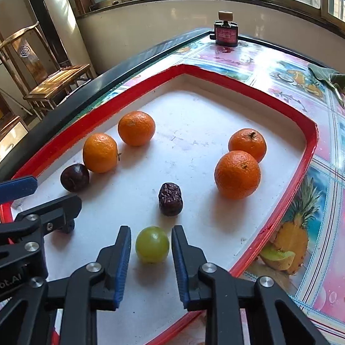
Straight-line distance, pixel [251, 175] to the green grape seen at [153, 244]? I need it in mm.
Looks like 78mm.
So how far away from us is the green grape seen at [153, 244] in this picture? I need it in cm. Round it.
Approximately 11cm.
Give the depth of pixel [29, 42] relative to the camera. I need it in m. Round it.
About 0.85m.
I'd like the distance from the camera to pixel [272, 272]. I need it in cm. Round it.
It's 11cm away.
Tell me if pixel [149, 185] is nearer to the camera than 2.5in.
No
